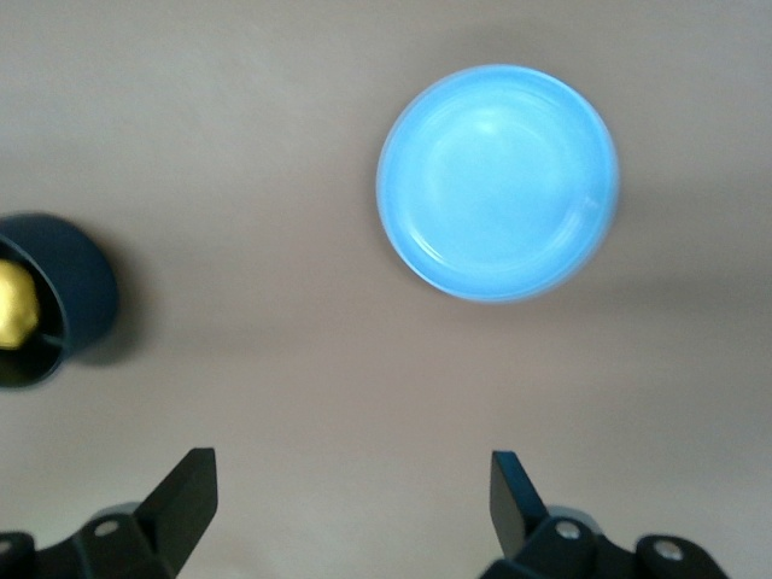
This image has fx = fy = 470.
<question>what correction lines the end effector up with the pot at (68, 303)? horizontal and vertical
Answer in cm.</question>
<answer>Roughly 28.9 centimetres to the left and 1.7 centimetres up.</answer>
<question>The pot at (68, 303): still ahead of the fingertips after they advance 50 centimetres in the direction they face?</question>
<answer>no</answer>
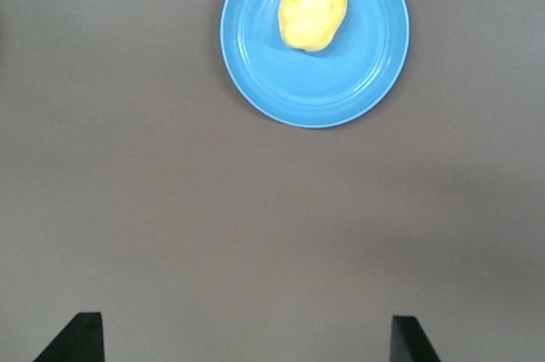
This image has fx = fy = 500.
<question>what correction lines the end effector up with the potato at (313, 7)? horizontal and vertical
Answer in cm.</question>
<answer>Roughly 4.3 centimetres to the right and 15.9 centimetres up.</answer>
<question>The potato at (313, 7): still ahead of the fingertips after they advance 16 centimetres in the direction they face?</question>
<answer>yes</answer>
